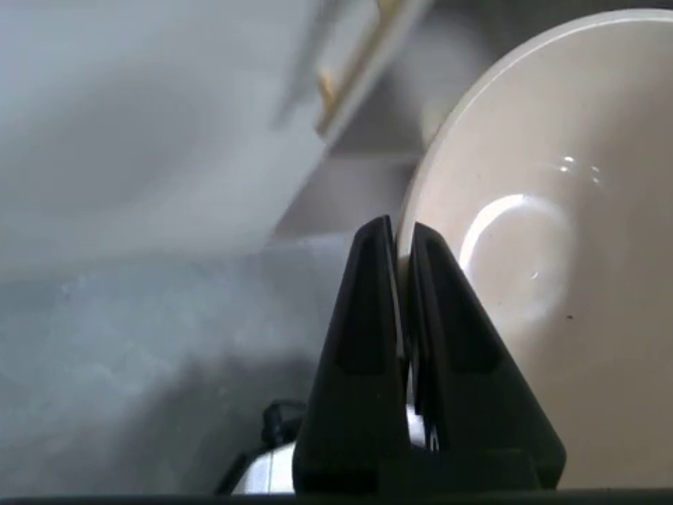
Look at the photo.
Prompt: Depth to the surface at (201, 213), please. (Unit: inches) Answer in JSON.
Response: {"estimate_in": 20.4}

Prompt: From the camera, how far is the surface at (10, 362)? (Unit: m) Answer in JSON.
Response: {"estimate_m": 0.676}

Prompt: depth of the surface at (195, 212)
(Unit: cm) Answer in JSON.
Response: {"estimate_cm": 51.0}

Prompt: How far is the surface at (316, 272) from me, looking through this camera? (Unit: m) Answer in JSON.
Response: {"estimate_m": 0.889}

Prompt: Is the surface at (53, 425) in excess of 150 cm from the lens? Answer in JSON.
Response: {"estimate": false}

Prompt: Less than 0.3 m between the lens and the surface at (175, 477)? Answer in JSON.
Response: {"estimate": false}

